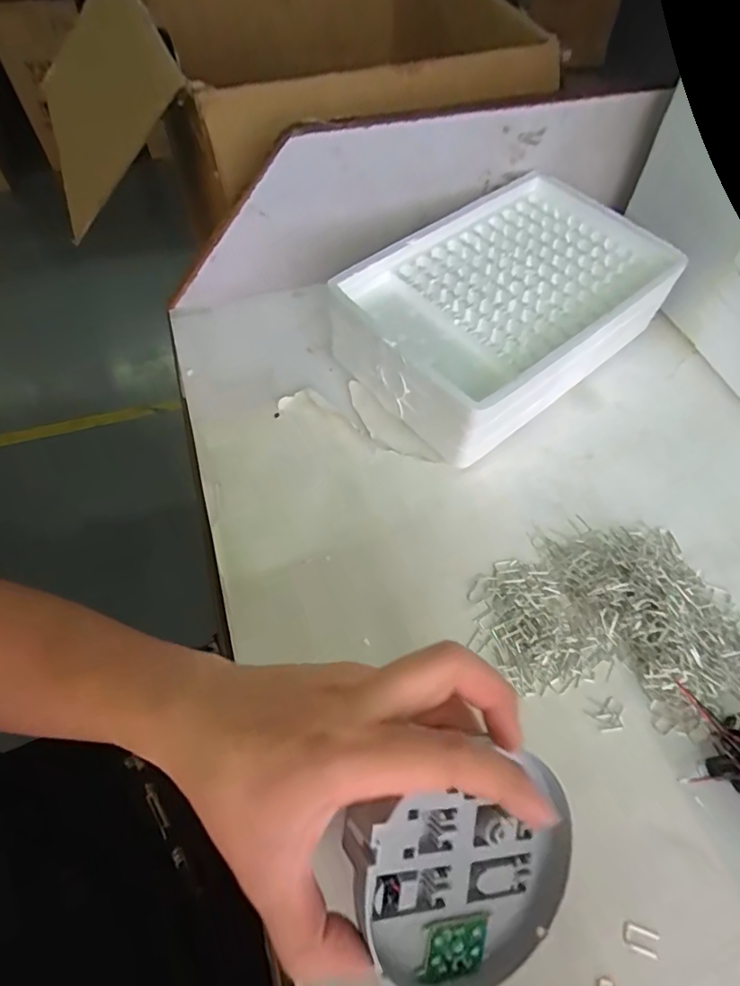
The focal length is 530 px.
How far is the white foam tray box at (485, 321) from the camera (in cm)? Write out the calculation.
Edge pixels: (376, 398), (618, 213)
True size: about 24.6 cm
Size in the image = sqrt((618 - 376)^2 + (398 - 213)^2) = 305 px
Distance = focal length * true size / size in the image = 530 * 24.6 / 305 = 42.7 cm
